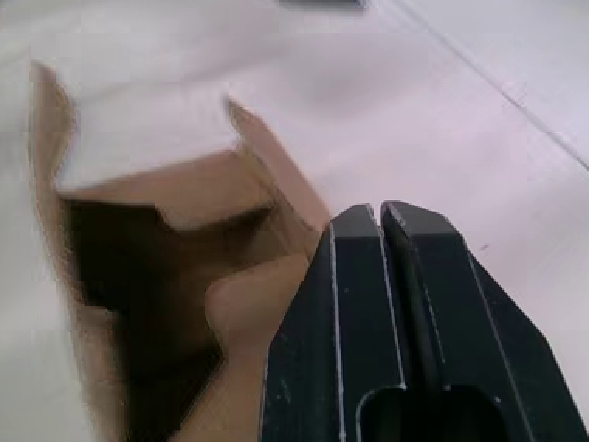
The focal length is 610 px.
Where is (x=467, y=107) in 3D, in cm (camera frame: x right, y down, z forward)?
(9.2, -6.0, 31.6)

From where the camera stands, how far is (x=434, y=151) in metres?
0.295

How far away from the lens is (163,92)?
31.8 cm

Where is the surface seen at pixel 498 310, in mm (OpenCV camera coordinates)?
(23, 10, 67)

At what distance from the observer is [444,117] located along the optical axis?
31.1 centimetres

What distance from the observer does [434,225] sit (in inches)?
3.15

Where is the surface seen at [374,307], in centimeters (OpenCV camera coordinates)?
(0.9, 1.0, 6.7)

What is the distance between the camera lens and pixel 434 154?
0.294 m

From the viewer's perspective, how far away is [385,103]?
319 millimetres

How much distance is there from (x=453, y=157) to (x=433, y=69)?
0.231 ft

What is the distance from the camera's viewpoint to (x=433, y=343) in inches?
2.50

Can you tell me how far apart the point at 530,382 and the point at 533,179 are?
9.53 inches

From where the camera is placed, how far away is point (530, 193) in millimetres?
276

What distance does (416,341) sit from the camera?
0.065m
